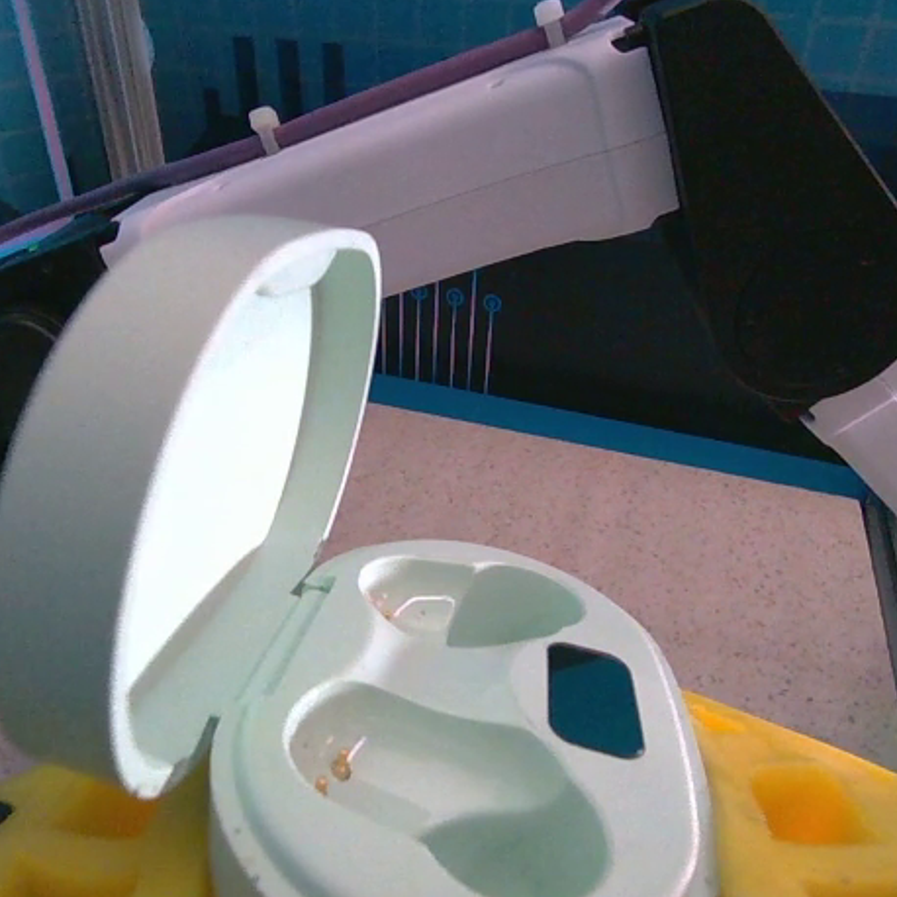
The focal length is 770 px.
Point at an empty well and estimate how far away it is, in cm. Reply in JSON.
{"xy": [396, 745], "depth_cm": 6.2}
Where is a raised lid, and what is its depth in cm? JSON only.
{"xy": [181, 492], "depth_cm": 6.7}
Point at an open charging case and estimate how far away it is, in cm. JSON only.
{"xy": [474, 805], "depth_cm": 5.9}
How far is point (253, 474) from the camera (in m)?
0.08
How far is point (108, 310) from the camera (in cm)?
4.6
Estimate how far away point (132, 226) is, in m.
0.24
